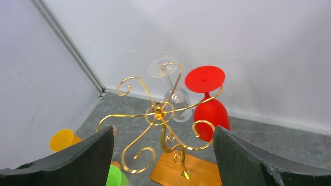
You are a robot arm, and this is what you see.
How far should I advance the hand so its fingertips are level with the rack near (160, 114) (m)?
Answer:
0.140 meters
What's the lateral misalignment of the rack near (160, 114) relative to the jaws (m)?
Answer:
left by 0.008 meters
